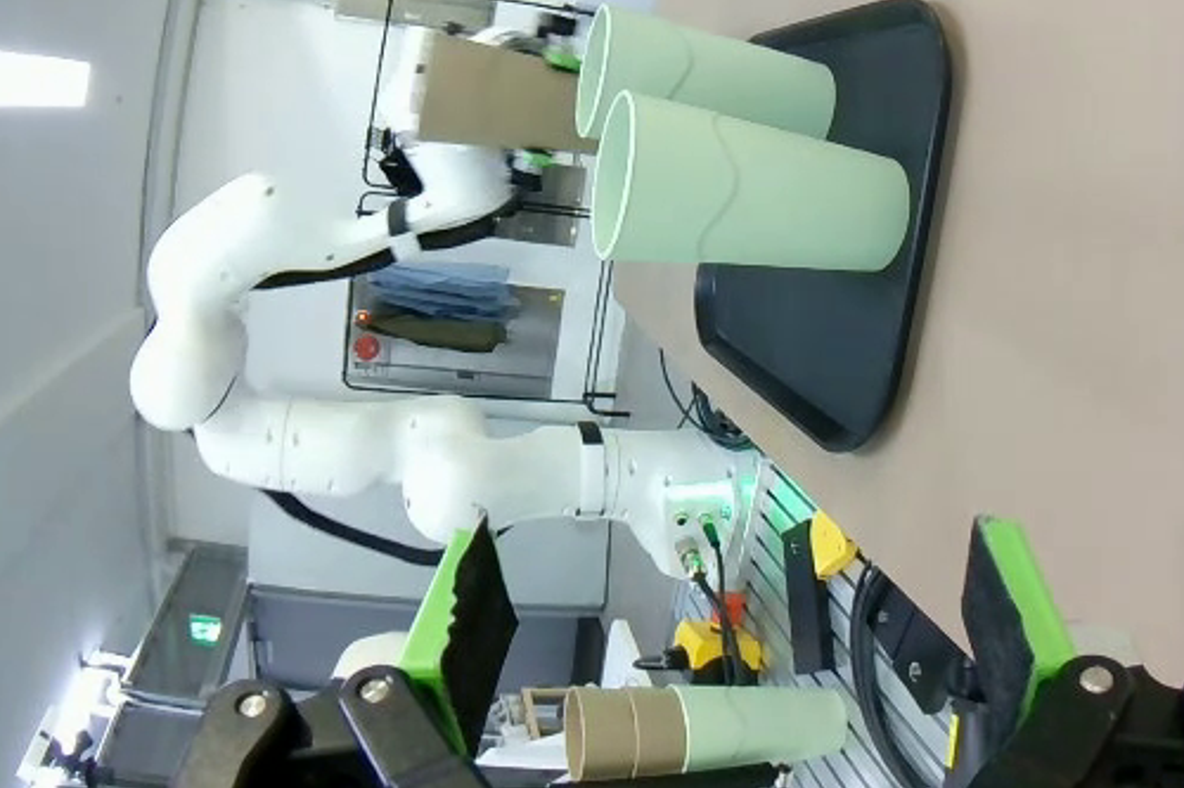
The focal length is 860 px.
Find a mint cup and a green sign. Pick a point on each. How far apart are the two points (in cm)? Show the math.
Mint cup: at (642, 55), depth ~ 48.9 cm
Green sign: at (204, 625), depth ~ 373.5 cm
Difference across the image ~ 323.5 cm
Depth difference = 373.5 - 48.9 = 324.6 cm
Straight-line distance = sqrt(difference across the image**2 + depth difference**2) = sqrt(323.5**2 + 324.6**2) = 458.3 cm
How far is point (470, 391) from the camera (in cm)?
431.2
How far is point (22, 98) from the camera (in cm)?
220.2
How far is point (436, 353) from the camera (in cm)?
424.2
